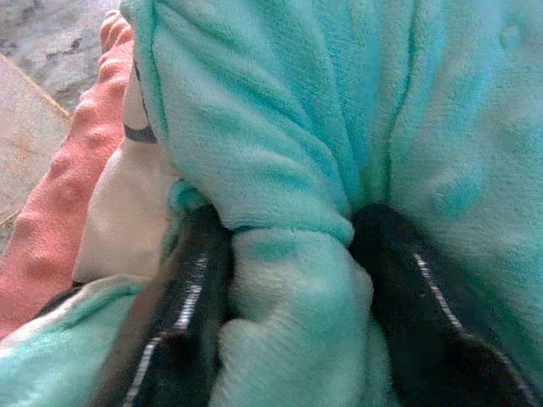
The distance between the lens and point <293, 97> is 82 millimeters.
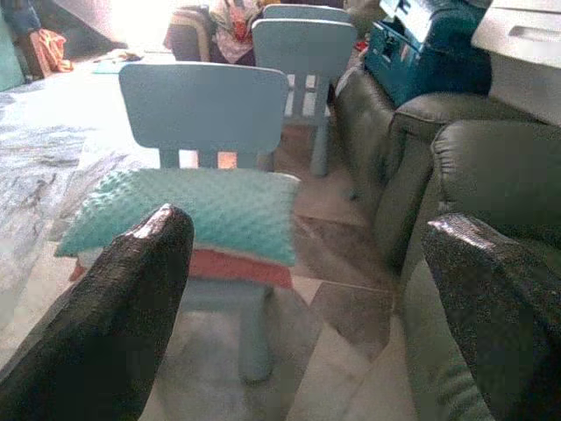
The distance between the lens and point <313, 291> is 1128 millimeters.
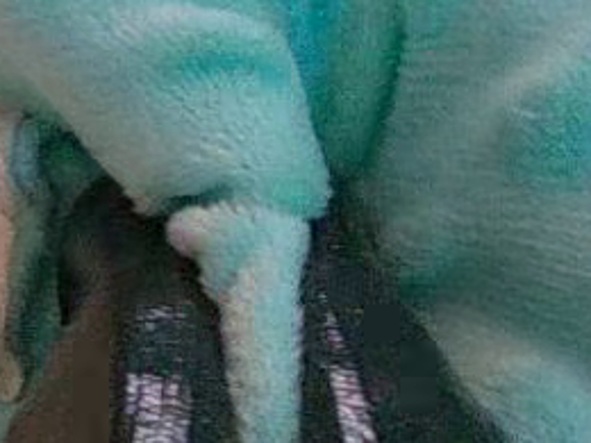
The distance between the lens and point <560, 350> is 81 millimeters.
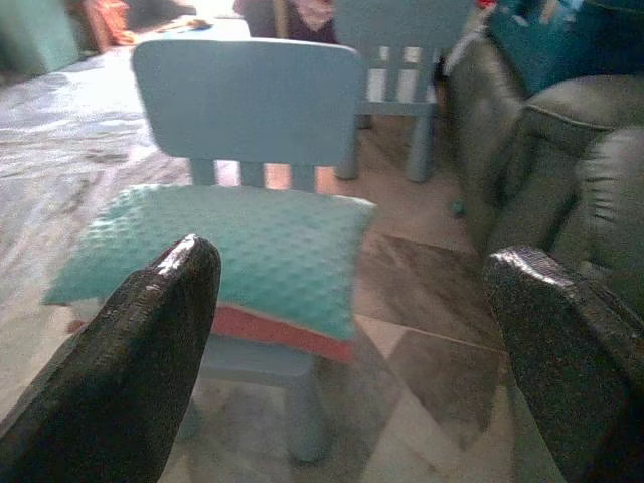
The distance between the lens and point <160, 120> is 705 millimeters.
